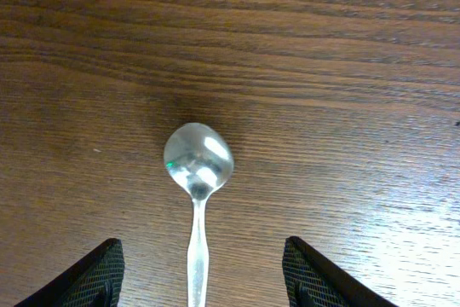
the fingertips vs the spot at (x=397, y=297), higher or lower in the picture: Higher
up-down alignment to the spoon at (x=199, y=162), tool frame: Up: 2.2 cm
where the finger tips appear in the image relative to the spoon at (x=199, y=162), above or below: Below
